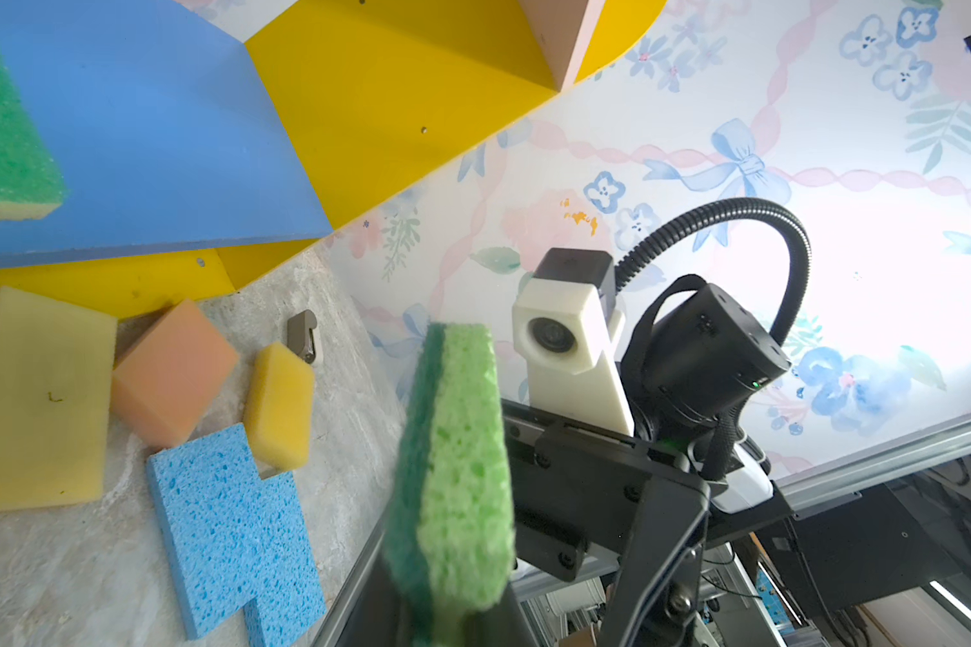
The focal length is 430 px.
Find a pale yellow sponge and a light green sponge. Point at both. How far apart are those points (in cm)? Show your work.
Pale yellow sponge: pixel (26, 455), depth ~ 24.2 cm
Light green sponge: pixel (452, 506), depth ~ 7.0 cm
Offset in the image plane ~ 23.8 cm
Depth offset = 24.2 - 7.0 = 17.2 cm
Distance = sqrt(offset in the image plane**2 + depth offset**2) = sqrt(23.8**2 + 17.2**2) = 29.4 cm
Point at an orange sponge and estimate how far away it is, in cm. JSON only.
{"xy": [172, 372], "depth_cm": 34.1}
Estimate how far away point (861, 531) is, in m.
0.74
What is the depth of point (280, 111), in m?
0.44
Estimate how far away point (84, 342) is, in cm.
29.2
